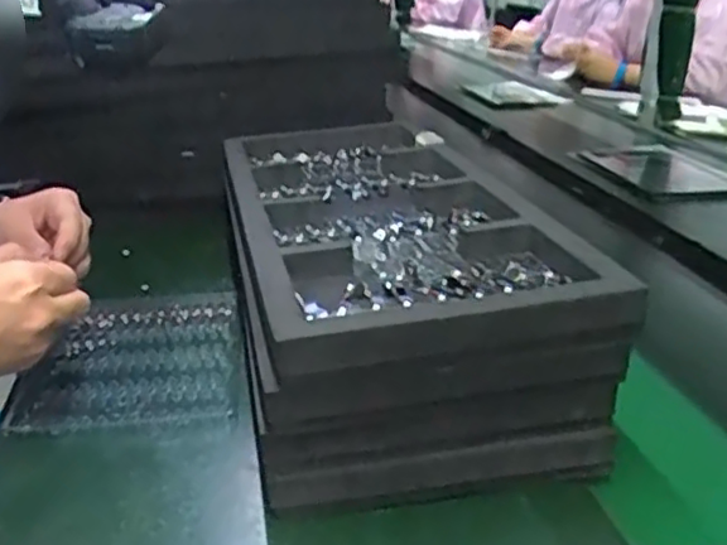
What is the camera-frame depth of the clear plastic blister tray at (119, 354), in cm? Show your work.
Edge pixels: (16, 381), (239, 360)
Actual size across the line of sight ≈ 19.2 cm
Size in the image = √((239 - 16)² + (381 - 360)²) = 224 px
Focal length ≈ 750 px
Depth = focal length · actual size / size in the image = 750 · 19.2 / 224 = 64.3 cm
